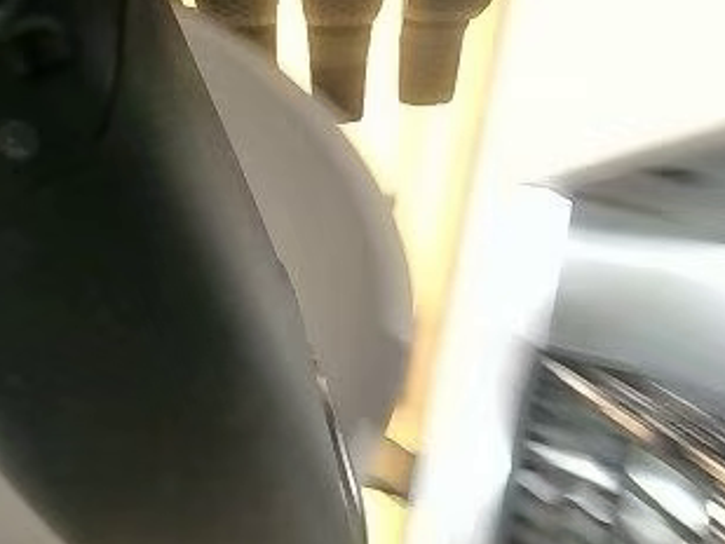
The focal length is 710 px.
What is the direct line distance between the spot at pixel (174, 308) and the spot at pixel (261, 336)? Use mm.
13 mm
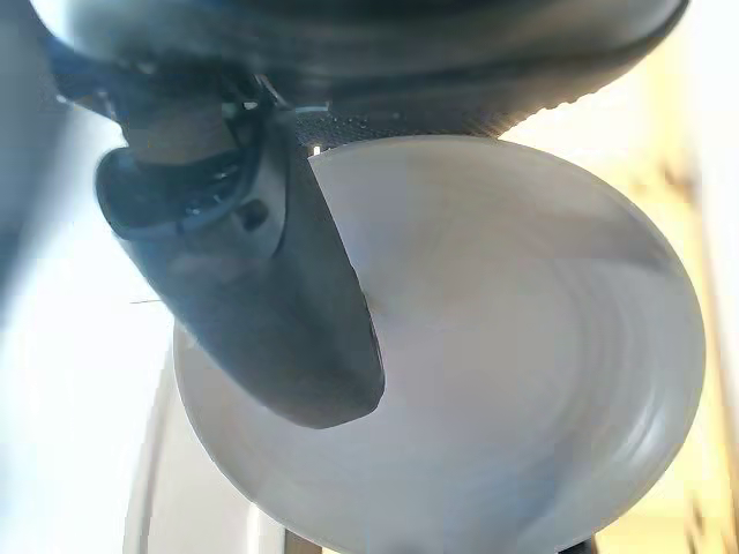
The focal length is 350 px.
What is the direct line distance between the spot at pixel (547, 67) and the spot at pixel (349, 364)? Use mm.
61 mm
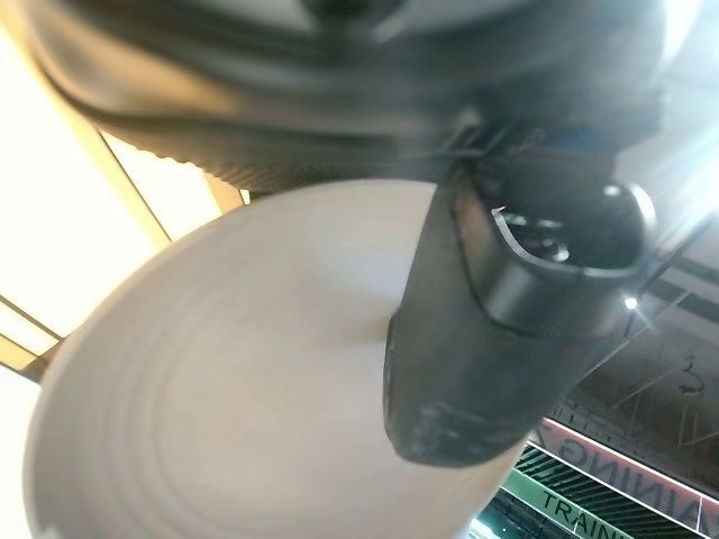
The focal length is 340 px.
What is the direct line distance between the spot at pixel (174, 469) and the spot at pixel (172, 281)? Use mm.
47 mm
